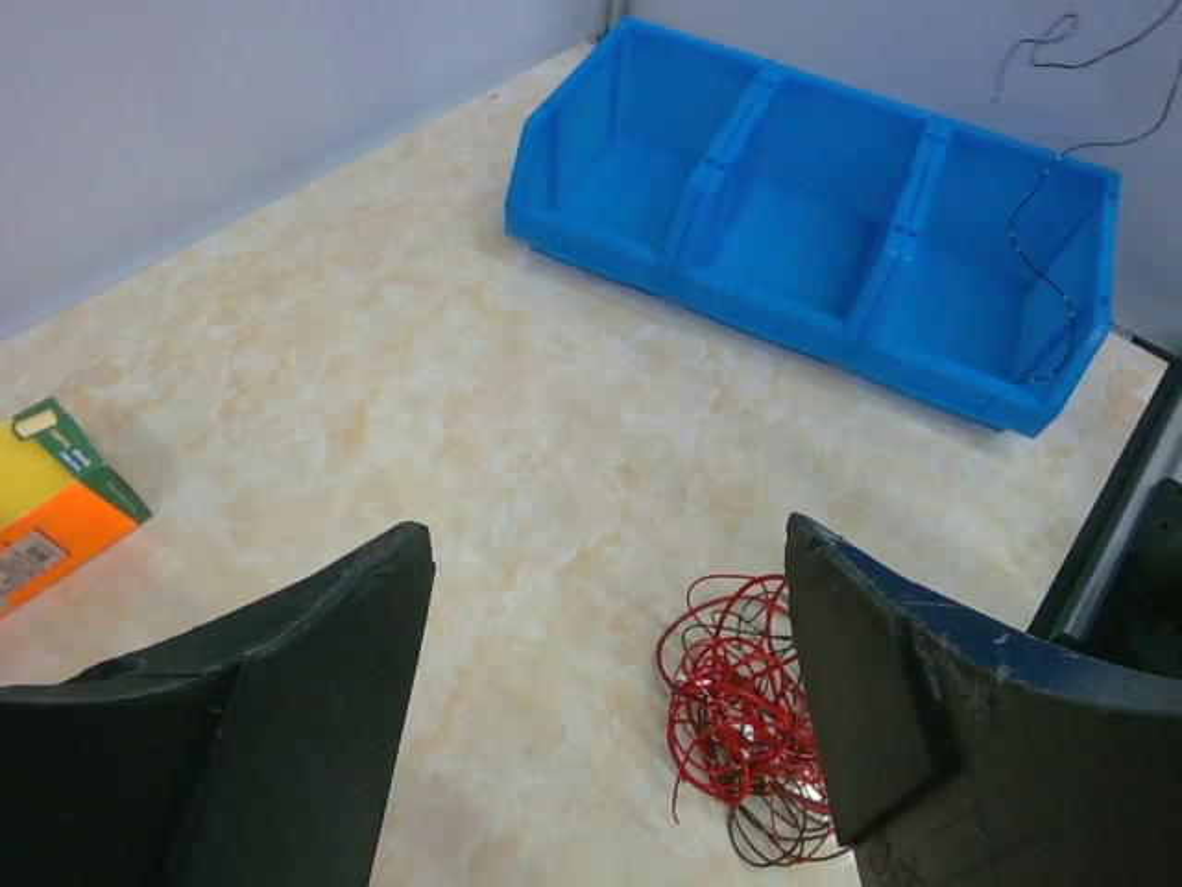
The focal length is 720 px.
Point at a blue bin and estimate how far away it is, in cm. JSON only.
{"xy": [826, 217], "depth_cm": 70.5}
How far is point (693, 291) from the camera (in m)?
0.58
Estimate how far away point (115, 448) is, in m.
0.51
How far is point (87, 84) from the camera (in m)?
0.51
